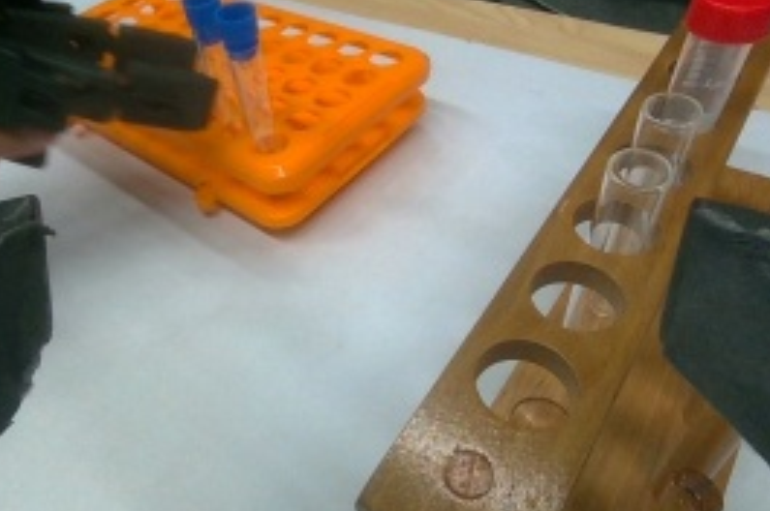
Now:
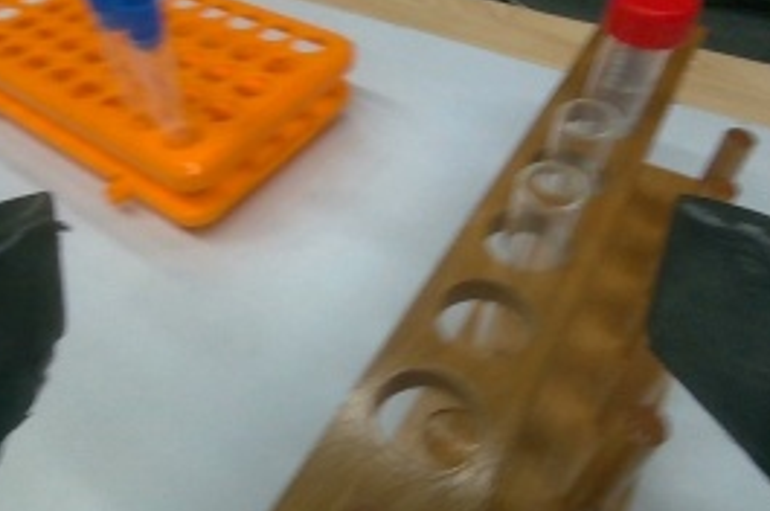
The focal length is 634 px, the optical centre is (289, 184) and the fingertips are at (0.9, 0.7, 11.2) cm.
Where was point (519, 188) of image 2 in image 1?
[606, 176]
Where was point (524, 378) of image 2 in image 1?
[615, 352]
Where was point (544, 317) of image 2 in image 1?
[634, 297]
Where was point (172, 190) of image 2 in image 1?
[260, 193]
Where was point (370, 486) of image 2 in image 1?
[474, 439]
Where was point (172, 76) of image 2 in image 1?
[261, 88]
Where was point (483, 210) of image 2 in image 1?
[569, 201]
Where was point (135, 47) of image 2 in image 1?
[230, 60]
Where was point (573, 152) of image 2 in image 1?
[656, 145]
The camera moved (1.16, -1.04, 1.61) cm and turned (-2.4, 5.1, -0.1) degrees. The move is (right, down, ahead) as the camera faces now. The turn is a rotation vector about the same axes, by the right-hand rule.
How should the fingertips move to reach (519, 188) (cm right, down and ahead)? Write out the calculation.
Same point in image 1: (606, 176)
Lens distortion: small
Corrected for the turn = (606, 176) rotated by (2.4, -5.1, 0.1) degrees = (539, 151)
Shift in y = 151 - 188 = -37 px
Pixels from centre = 151 - 184 = -33 px
Depth = (focal length * move down - pixels from centre * move ahead) / shift = (634 * (-1.04) - (-33) * 1.61) / (-37) = (-659.36 - (-53.13)) / (-37) = -606.23 / (-37) = 16.4 cm
Right of the camera = (x - centre x) * depth / focal length = (519 - 289) * 16.4 / 634 = 5.9 cm
Down from the camera = (y - centre y) * depth / focal length = (188 - 184) * 16.4 / 634 = 0.1 cm
From the fingertips = (right, down, depth) - fingertips = (5.9, 0.1, 16.4) - (0.9, 0.7, 11.2) = (5.0, -0.6, 5.2) cm
Would the fingertips close on that exact spot? no
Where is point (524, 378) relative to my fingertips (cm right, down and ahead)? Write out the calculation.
Same point in image 1: (615, 352)
Lens distortion: small
Corrected for the turn = (615, 352) rotated by (2.4, -5.1, 0.1) degrees = (544, 318)
Shift in y = 318 - 378 = -60 px
Pixels from centre = 318 - 184 = 134 px
Depth = (focal length * move down - pixels from centre * move ahead) / shift = (634 * (-1.04) - 134 * 1.61) / (-60) = (-659.36 - 215.74) / (-60) = -875.1 / (-60) = 14.6 cm
Right of the camera = (x - centre x) * depth / focal length = (524 - 289) * 14.6 / 634 = 5.4 cm
Down from the camera = (y - centre y) * depth / focal length = (378 - 184) * 14.6 / 634 = 4.5 cm
From the fingertips = (right, down, depth) - fingertips = (5.4, 4.5, 14.6) - (0.9, 0.7, 11.2) = (4.5, 3.8, 3.4) cm
Would the fingertips close on that exact spot? no
